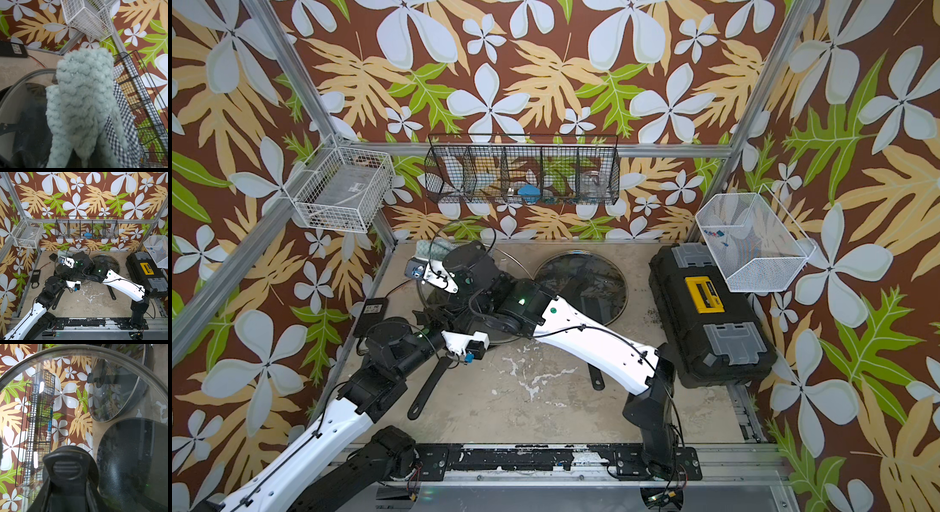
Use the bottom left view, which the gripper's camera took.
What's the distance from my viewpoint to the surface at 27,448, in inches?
approximately 19.0 in
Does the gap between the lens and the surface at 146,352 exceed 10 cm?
yes
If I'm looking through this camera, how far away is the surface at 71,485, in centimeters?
approximately 7.5 cm
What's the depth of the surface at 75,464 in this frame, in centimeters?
approximately 6.8 cm
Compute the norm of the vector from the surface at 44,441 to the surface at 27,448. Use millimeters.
approximately 100 mm
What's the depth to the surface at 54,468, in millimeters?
approximately 67 mm
